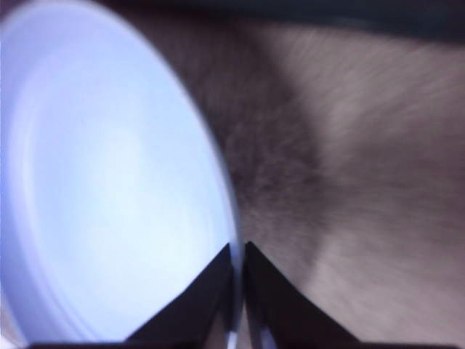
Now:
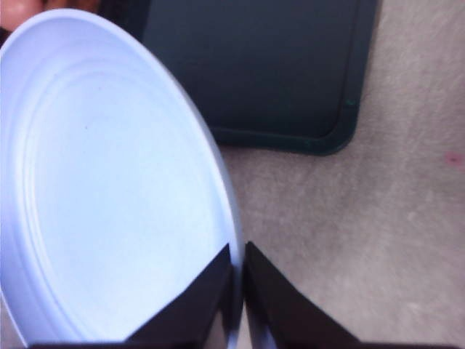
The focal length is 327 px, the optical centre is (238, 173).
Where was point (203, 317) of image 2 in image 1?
on the gripper
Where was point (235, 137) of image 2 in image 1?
[254, 10]
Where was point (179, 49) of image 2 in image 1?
out of view
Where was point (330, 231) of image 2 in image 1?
[435, 210]
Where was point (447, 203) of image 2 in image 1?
out of view
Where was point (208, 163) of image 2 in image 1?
moved
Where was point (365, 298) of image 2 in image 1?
out of view
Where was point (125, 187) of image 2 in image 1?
out of view
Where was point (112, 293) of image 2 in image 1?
out of view
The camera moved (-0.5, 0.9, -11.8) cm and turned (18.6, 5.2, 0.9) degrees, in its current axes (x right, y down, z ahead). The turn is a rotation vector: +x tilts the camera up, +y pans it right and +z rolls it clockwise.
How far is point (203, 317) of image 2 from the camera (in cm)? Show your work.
Match in image 1: it moves with the camera, so can't triangulate
Estimated depth ~ 7.3 cm
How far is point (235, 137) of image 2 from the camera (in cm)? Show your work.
Match in image 1: (254, 10)
Lens distortion: small
With the camera's turn undone = (254, 10) rotated by (-18.6, -5.2, -0.9) degrees = (222, 128)
Disparity in x = 222 - 235 = -13 px
Pixels from centre = 222 - 238 = -16 px
Depth = (focal length * move right - pixels from centre * move ahead) / disparity = (327 * (-0.5) - (-16) * (-11.8)) / (-13) = (-163.5 - 188.8) / (-13) = -352.3 / (-13) = 27.1 cm
